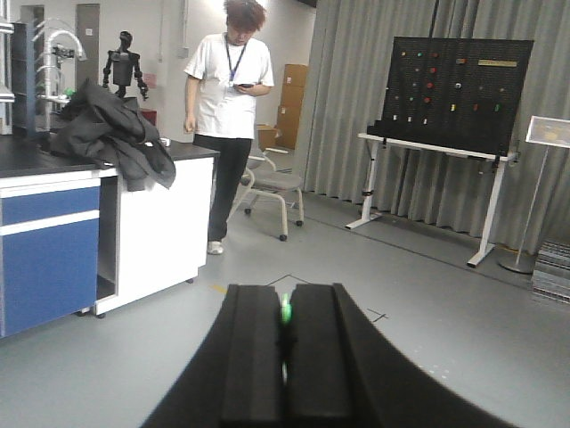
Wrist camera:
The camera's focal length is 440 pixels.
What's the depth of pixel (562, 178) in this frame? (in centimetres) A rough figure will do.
Around 349 centimetres.
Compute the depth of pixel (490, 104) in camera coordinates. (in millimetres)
That's 3078 millimetres.
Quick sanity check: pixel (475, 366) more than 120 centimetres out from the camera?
yep
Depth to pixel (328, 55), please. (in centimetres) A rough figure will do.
Estimated at 452 centimetres.
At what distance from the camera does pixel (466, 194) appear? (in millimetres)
It's roughly 3868 millimetres from the lens.
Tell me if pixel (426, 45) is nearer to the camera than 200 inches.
yep
